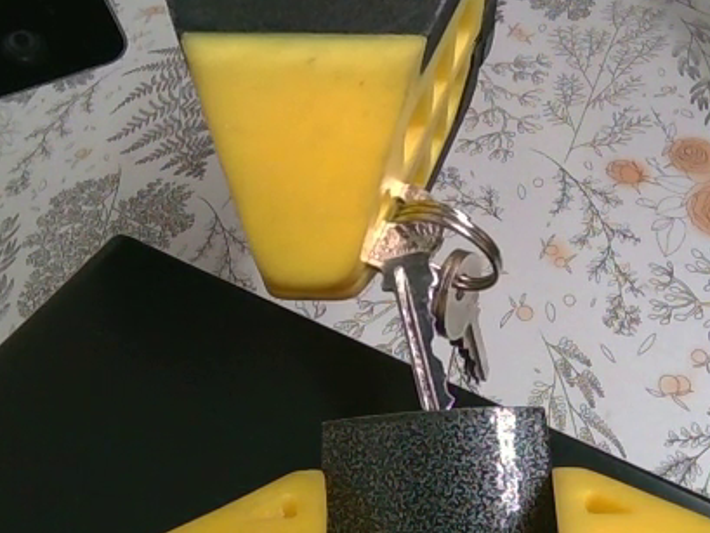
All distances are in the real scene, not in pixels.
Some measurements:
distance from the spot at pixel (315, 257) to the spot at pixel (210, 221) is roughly 31.8 centimeters
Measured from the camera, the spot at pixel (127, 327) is 14.7 centimeters away.
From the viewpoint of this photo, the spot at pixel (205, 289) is 15.0 centimeters away.
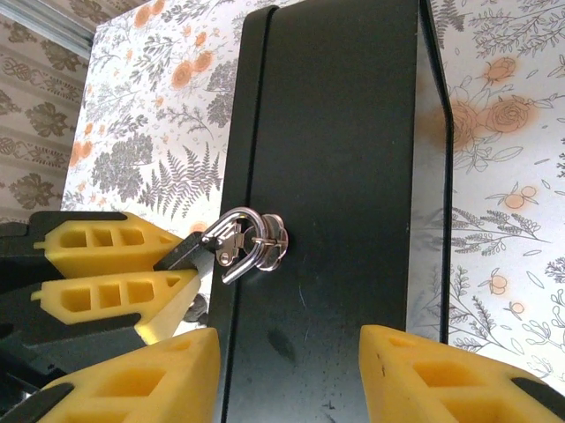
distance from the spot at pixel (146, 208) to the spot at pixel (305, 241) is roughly 39.5 centimeters
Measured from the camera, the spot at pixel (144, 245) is 16.1 centimeters away.
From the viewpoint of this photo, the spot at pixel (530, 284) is 23.8 centimeters away.
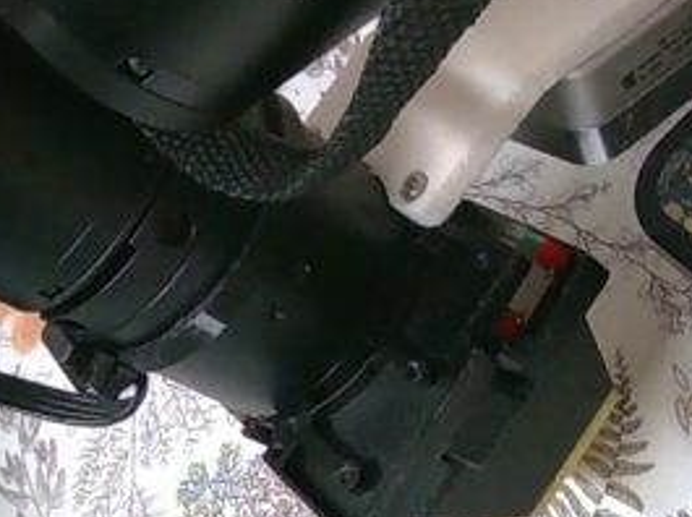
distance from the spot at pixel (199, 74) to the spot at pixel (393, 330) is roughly 8.1 centimeters
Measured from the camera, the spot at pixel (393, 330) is 19.2 centimeters away.
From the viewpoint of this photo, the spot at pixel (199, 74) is 12.4 centimeters away.
